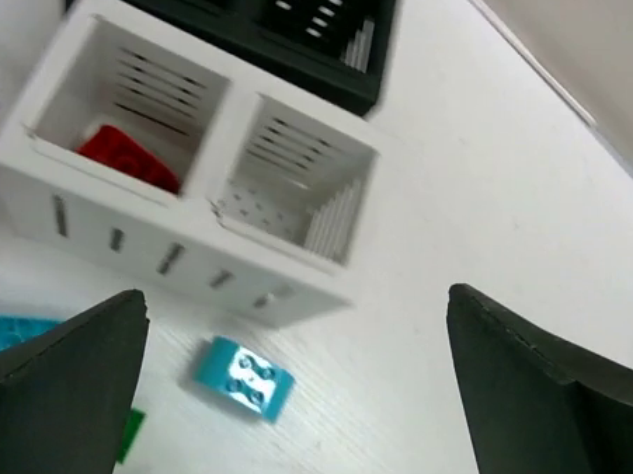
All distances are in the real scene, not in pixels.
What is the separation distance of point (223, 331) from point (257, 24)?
0.205 meters

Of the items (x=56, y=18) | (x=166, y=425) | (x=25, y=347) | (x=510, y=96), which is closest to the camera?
(x=25, y=347)

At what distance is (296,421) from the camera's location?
0.393 metres

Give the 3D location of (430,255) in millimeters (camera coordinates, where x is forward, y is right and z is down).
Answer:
(475, 97, 16)

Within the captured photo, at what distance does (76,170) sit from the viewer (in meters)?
0.254

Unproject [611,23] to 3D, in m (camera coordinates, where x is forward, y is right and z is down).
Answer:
(0.546, 0.295, -0.214)

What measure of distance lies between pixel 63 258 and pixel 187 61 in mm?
162

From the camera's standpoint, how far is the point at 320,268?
11.33 inches

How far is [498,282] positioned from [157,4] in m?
0.360

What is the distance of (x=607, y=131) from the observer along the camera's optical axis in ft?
2.043

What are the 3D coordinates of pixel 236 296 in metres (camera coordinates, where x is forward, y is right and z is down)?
(0.346, -0.050, 0.037)

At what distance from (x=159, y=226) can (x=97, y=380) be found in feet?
0.507

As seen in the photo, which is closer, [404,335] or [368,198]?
[368,198]

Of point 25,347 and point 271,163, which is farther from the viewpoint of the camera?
point 271,163

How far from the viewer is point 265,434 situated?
382 millimetres

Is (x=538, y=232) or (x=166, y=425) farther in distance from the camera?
(x=538, y=232)

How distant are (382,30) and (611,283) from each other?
36.7cm

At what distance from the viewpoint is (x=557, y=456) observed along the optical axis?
0.082 metres

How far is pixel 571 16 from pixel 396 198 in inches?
11.46

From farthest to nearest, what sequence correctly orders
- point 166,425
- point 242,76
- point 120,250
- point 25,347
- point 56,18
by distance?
point 56,18
point 166,425
point 120,250
point 242,76
point 25,347

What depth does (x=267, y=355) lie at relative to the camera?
398 millimetres

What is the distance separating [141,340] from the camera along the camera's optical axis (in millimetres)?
146

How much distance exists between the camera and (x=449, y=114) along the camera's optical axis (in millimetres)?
529
